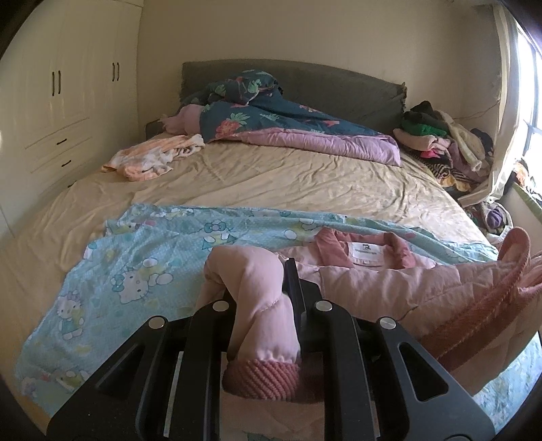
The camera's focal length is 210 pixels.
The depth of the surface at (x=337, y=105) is 5.2 ft.
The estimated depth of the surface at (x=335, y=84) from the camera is 5.0 ft.
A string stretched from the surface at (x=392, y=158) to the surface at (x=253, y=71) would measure 3.7 ft.
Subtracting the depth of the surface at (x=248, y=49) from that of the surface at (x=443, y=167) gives -1.2 ft.
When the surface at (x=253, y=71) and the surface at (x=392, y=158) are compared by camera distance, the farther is the surface at (x=253, y=71).
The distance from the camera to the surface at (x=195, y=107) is 4.0 ft.
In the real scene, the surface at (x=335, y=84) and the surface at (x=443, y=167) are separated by 3.8 ft, point to point.
